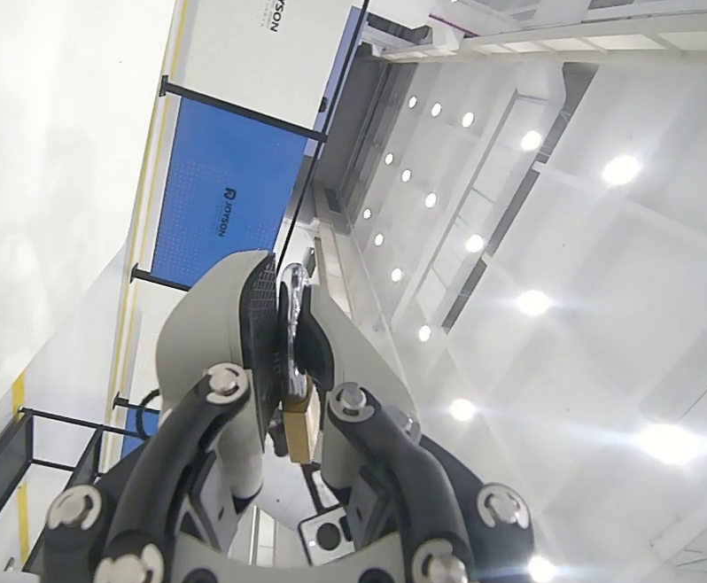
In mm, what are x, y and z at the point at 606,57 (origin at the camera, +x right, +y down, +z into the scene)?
(2782, -2578, 4889)

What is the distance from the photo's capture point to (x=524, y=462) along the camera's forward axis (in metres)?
4.738

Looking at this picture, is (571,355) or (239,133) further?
(571,355)

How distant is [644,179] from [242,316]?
5213 millimetres

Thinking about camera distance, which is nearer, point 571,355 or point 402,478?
point 402,478

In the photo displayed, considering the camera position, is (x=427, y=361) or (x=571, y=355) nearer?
(x=571, y=355)

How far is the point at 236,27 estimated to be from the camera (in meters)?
2.516

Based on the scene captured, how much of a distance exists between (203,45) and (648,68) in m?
4.458

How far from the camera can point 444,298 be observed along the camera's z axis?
250.61 inches

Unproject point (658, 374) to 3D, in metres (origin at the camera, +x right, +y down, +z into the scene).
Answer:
(2.633, 0.718, 3.882)

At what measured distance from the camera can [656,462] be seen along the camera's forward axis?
3.746 m

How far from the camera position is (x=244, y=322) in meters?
0.102

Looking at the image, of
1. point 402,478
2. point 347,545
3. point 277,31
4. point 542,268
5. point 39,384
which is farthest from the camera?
point 542,268

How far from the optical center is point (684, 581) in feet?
10.744

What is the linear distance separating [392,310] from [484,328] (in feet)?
6.303

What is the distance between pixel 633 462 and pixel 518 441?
1179mm

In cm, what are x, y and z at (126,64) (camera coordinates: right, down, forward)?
(-22.7, -23.0, 39.7)

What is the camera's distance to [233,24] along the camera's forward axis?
250.5cm

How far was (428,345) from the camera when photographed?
6443 mm

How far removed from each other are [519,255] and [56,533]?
18.990 feet

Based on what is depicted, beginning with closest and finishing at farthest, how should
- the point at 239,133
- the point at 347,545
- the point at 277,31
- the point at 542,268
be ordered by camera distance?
the point at 347,545 → the point at 277,31 → the point at 239,133 → the point at 542,268

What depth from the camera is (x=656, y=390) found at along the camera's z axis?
3876 mm

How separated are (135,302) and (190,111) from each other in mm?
1669
